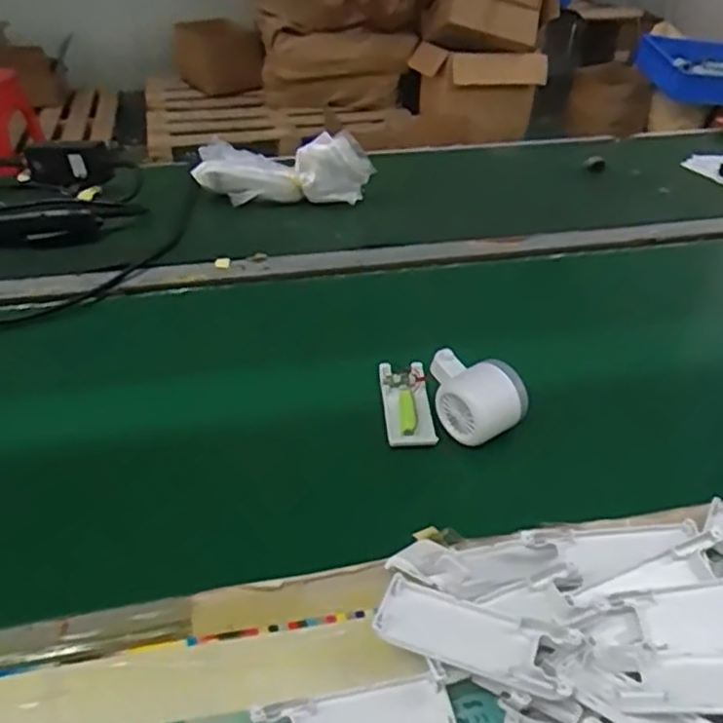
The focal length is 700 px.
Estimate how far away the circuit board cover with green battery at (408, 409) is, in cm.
61.0
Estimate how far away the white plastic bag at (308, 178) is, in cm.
92.7
